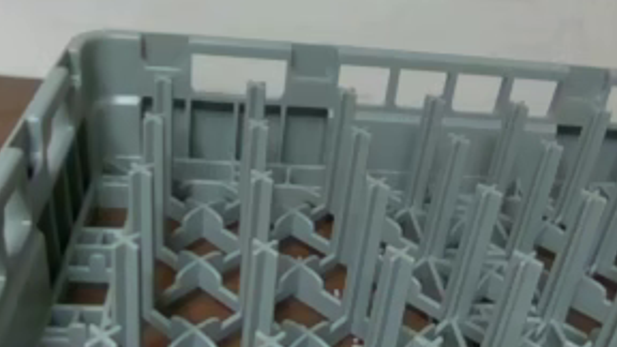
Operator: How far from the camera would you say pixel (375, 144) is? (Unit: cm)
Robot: 45.3cm.
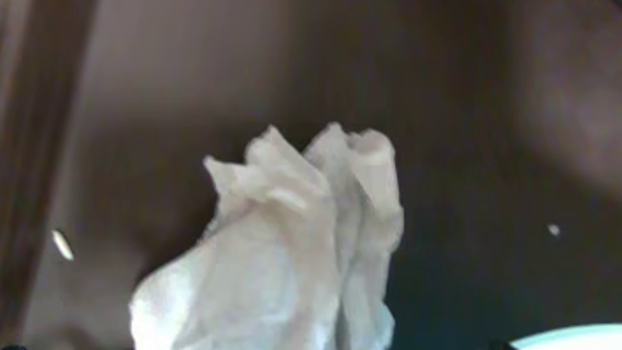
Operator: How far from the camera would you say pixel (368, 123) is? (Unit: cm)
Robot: 14.0cm.
